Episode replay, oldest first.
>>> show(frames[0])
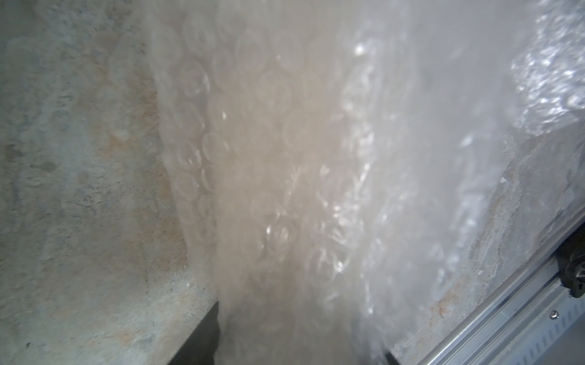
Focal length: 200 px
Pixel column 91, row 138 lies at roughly 9.1 centimeters from the camera.
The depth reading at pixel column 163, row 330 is 11.7 centimeters.
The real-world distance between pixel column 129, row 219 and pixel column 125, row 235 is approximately 0.8 centimeters.
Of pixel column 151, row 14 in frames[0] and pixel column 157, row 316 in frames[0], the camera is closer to pixel column 151, row 14 in frames[0].
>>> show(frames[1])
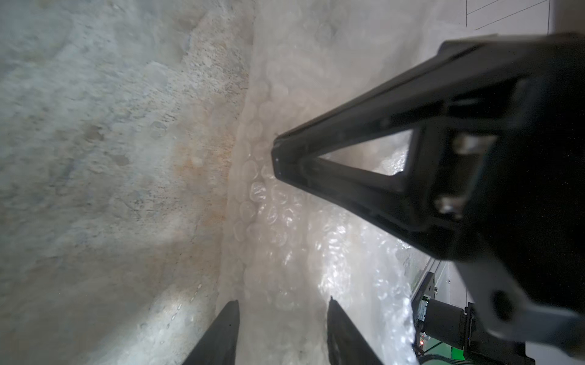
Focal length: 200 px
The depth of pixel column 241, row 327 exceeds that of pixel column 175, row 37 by 2.3 centimeters.
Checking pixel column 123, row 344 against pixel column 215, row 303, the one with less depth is pixel column 123, row 344.
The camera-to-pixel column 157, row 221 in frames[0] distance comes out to 10.5 centimeters.
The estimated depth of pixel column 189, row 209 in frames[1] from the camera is 10.7 centimeters.
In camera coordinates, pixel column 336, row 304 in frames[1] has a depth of 8.8 centimeters.
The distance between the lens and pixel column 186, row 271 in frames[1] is 10.7 centimeters.
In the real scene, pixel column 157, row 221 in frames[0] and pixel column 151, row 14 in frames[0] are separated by 8.9 centimeters, point to point.
